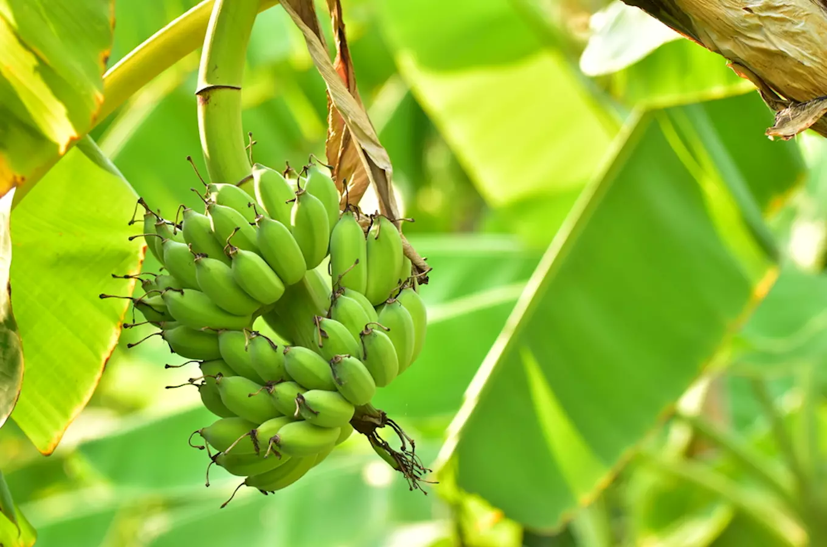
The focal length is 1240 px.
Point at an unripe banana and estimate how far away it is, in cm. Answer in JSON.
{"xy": [201, 310], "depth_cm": 132.5}
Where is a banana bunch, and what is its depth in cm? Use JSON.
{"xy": [292, 305], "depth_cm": 137.3}
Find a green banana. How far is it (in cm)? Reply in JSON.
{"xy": [383, 260], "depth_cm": 137.2}
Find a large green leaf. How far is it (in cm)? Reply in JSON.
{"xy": [618, 316], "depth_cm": 261.7}
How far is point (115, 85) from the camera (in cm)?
144.0
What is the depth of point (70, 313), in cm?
164.4
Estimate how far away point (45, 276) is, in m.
1.656
